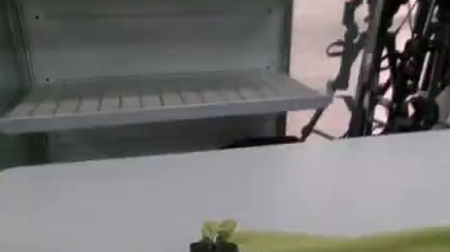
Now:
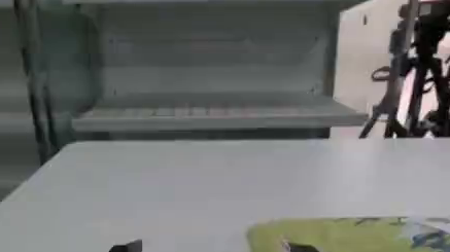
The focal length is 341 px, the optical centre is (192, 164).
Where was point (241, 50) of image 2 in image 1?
[190, 25]
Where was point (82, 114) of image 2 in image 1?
[10, 111]
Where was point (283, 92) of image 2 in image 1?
[238, 70]
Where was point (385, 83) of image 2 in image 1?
[340, 59]
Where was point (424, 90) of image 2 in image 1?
[381, 67]
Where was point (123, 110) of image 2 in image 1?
[59, 102]
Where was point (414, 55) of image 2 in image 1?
[368, 29]
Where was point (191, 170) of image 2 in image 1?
[172, 207]
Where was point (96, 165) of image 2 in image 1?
[38, 209]
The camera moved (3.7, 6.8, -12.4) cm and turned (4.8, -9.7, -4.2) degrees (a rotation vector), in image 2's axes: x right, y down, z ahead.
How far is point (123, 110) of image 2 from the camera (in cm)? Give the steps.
In image 1: (59, 102)
Lens distortion: small
Corrected for the turn = (59, 102) rotated by (-4.8, 9.7, 4.2) degrees = (127, 126)
Shift in y = 126 - 110 = 16 px
Pixels from centre = 126 - 164 = -38 px
Depth = (focal length * move down - pixels from centre * move ahead) / shift = (341 * 6.8 - (-38) * (-12.4)) / 16 = (2318.8 - 471.2) / 16 = 1847.6 / 16 = 115.5 cm
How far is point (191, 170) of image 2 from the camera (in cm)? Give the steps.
In image 1: (172, 207)
Lens distortion: small
Corrected for the turn = (172, 207) rotated by (-4.8, 9.7, 4.2) degrees = (226, 237)
Shift in y = 237 - 170 = 67 px
Pixels from centre = 237 - 164 = 73 px
Depth = (focal length * move down - pixels from centre * move ahead) / shift = (341 * 6.8 - 73 * (-12.4)) / 67 = (2318.8 - (-905.2)) / 67 = 3224 / 67 = 48.1 cm
